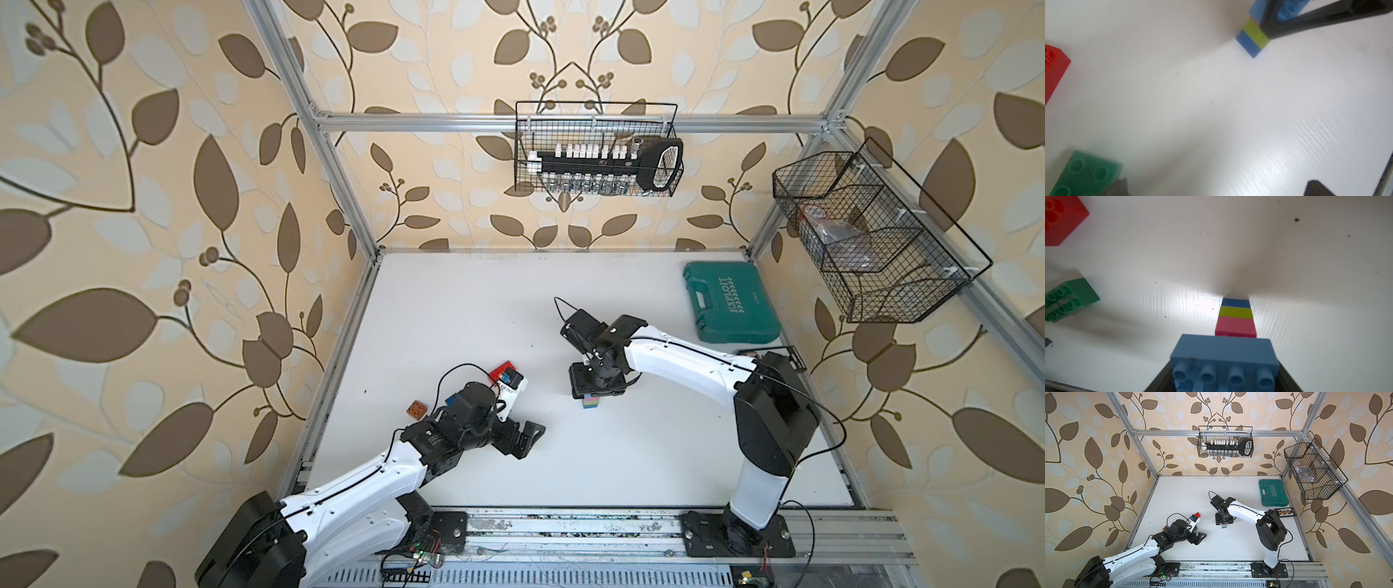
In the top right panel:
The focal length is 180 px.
alignment move for the green brick @ (1070, 189)?
A) right by 3.7 inches, down by 0.7 inches
B) left by 3.7 inches, down by 0.7 inches
B
